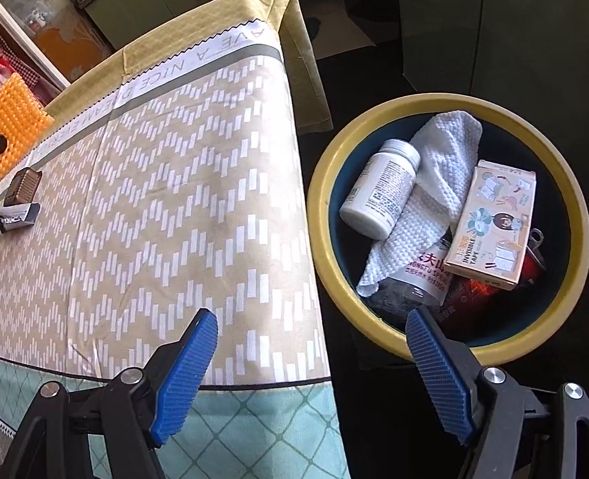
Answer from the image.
Find the distance between the surface at (517, 328) and the camera.
Answer:
0.169 meters
Camera-to-surface at (143, 200) range?
Answer:
0.219 meters
Distance of the surface at (329, 271) from the lens?
Answer:
0.201 meters
Tell me if the surface at (539, 207) is beyond 0.34 meters from the camera. True or false?
Answer:
false
